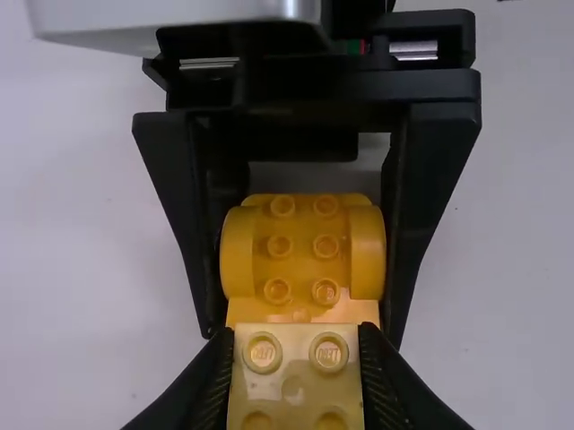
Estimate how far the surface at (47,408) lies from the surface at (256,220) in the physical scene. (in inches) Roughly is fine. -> roughly 4in
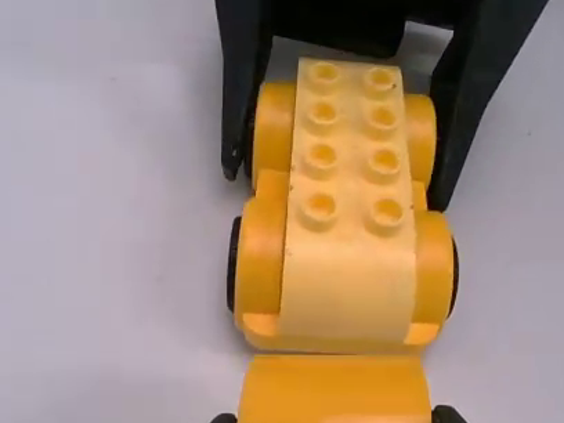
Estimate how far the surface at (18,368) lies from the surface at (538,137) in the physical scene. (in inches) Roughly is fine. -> roughly 8in
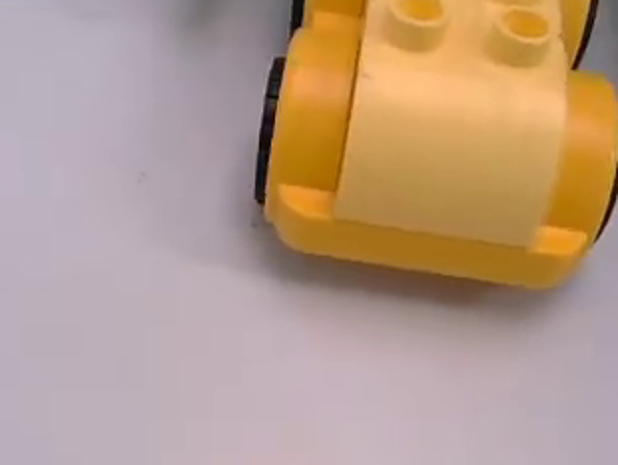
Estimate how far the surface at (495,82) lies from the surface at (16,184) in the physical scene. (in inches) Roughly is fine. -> roughly 3in
